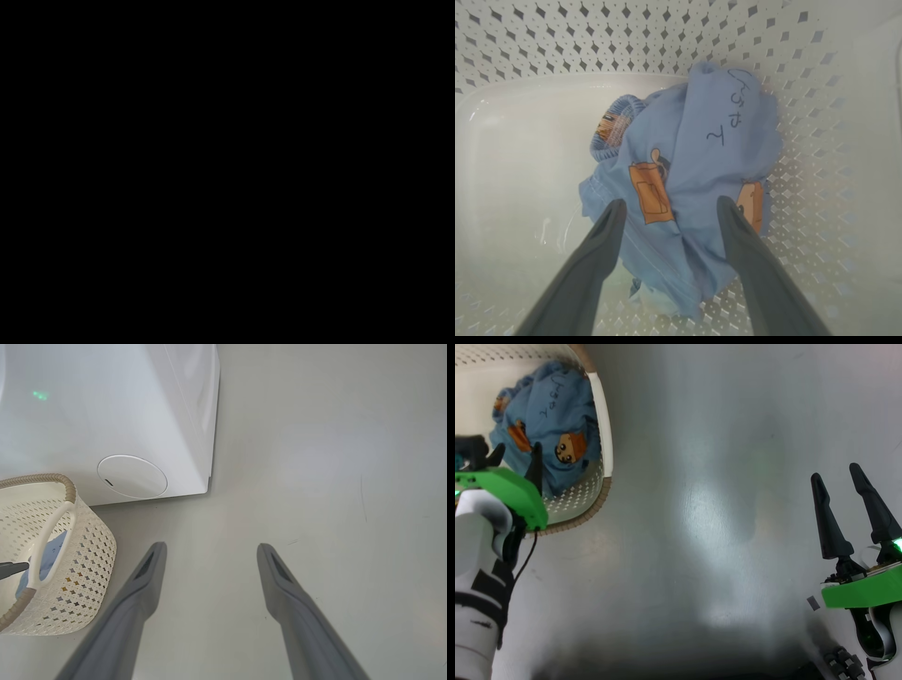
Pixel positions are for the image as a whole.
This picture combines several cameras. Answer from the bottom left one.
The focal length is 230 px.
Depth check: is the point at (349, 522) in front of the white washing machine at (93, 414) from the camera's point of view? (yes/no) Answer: No
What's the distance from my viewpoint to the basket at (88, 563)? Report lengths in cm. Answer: ~30.0 centimetres
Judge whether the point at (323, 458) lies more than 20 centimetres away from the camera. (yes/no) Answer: Yes
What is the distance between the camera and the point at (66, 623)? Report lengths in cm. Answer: ~27.7 centimetres
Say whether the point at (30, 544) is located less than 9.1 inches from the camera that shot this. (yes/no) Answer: No
